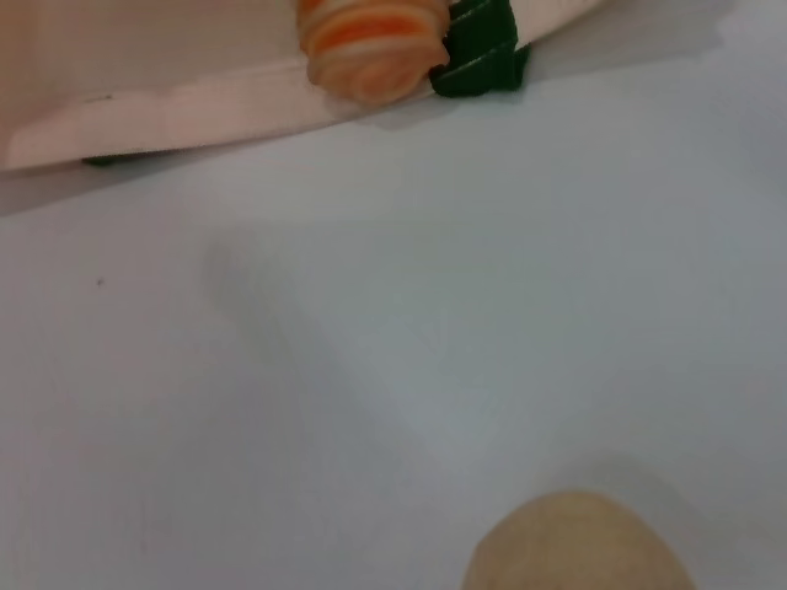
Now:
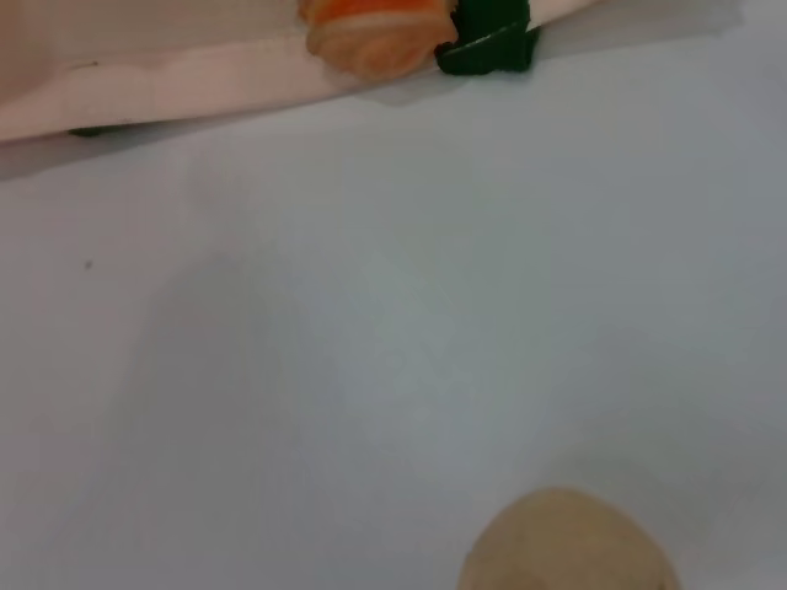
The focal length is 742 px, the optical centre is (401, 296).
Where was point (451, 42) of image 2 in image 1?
[444, 64]
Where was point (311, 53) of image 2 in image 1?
[312, 83]
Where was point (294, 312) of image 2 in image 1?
[297, 324]
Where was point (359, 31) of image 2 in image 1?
[356, 56]
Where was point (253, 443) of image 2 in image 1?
[257, 450]
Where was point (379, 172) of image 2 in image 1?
[378, 190]
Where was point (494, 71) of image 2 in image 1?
[487, 92]
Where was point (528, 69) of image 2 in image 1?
[519, 88]
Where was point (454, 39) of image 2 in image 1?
[446, 62]
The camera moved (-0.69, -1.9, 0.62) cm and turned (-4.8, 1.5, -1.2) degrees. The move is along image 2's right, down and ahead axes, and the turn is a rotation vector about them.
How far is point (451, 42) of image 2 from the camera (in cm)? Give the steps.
Match in image 1: (444, 64)
Lens distortion: small
Without the rotation = (444, 64) rotated by (4.8, -1.5, 1.2) degrees = (431, -5)
Disparity in y = -5 - 42 = -47 px
Pixels from centre = -5 - 296 = -301 px
Depth = (focal length * move down - pixels from centre * move ahead) / disparity = (742 * (-1.9) - (-301) * 0.62) / (-47) = (-1409.8 - (-186.62)) / (-47) = -1223.18 / (-47) = 26.0 cm
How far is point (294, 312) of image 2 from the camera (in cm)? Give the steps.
Match in image 1: (297, 324)
Lens distortion: small
Without the rotation = (297, 324) rotated by (4.8, -1.5, 1.2) degrees = (277, 259)
Disparity in y = 259 - 312 = -53 px
Pixels from centre = 259 - 296 = -37 px
Depth = (focal length * move down - pixels from centre * move ahead) / disparity = (742 * (-1.9) - (-37) * 0.62) / (-53) = (-1409.8 - (-22.94)) / (-53) = -1386.86 / (-53) = 26.2 cm
